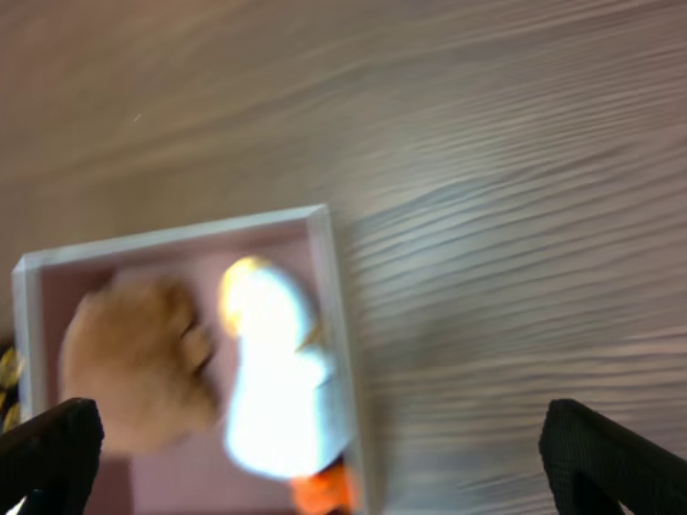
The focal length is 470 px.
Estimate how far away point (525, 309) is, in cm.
30.2
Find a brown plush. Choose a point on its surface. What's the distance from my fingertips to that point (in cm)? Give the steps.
Where the fingertips would meet: pixel (312, 426), depth ≈ 9.5 cm
Brown plush: pixel (135, 352), depth ≈ 28.3 cm
Ahead = object depth - fingertip depth = 28.3 - 9.5 = 18.8 cm
Right of the fingertips ≈ -10.9 cm
Down from the fingertips ≈ 2.4 cm
Distance = sqrt(ahead^2 + right^2 + down^2) = sqrt(18.8^2 + (-10.9)^2 + 2.4^2) = 21.9 cm
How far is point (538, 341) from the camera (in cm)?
29.9
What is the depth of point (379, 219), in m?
0.33
